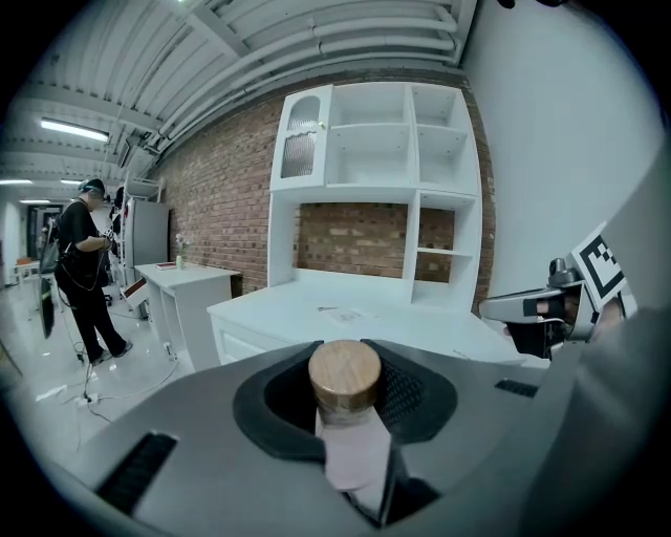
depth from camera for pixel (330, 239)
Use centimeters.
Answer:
about 100.9 cm
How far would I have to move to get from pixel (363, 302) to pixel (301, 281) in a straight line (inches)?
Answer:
about 18.2 in
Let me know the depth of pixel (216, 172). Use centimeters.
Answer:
about 121.6 cm
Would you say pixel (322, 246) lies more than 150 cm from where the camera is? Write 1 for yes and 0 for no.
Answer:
0
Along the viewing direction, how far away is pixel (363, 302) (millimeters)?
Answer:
about 677 mm
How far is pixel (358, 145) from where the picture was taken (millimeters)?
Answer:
about 758 mm
